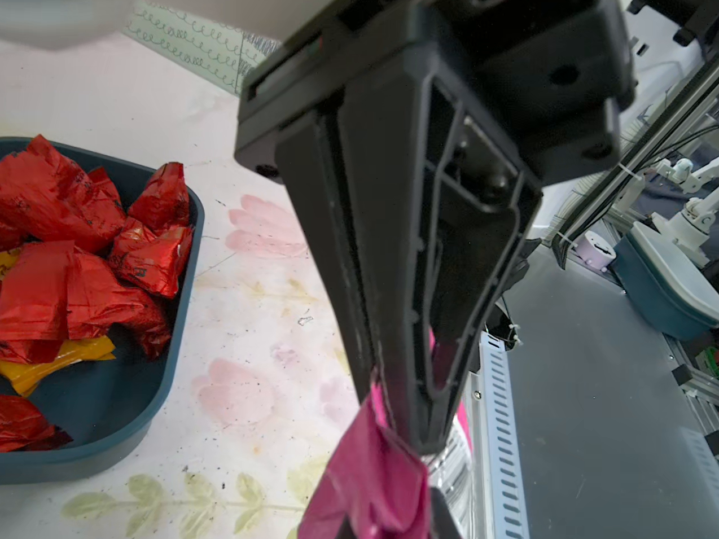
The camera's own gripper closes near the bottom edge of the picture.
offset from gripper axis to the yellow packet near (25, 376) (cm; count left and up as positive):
+23.4, -6.3
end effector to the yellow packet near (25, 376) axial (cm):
13.0
